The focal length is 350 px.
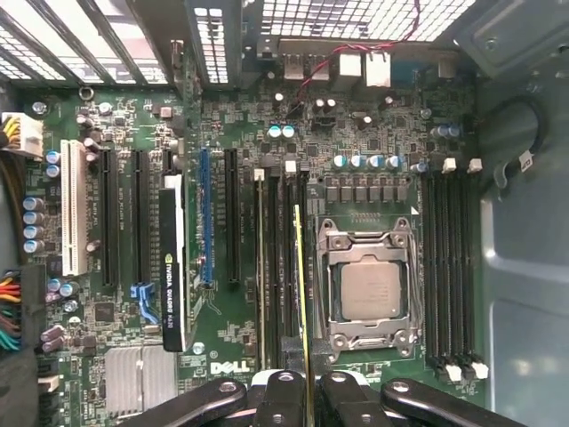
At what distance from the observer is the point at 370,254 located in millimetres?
251

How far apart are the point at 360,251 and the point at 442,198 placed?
0.075 m

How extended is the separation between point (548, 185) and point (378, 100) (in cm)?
12.2

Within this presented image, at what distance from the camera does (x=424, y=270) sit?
0.858ft

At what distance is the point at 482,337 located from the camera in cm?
26.3

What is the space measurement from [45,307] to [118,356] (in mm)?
57

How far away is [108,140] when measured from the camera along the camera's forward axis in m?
0.237

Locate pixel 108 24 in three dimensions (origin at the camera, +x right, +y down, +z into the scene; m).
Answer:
(-0.082, -0.091, 0.164)

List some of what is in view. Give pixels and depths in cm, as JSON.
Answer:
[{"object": "black graphics card", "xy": [174, 267], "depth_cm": 17.3}, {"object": "CPU socket", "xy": [372, 294], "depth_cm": 25.0}]

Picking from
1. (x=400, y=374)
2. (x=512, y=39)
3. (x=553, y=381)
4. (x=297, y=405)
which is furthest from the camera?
(x=400, y=374)

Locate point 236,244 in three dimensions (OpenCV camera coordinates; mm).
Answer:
(-32, 17, 239)

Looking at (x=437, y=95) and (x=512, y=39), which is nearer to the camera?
(x=512, y=39)

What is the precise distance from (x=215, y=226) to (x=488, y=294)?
0.207 m

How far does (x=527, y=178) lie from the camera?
0.228 m

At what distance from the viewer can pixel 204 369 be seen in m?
0.243

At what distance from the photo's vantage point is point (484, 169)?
0.263 metres

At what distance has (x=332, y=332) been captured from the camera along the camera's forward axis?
247 mm

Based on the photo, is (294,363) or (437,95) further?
(437,95)
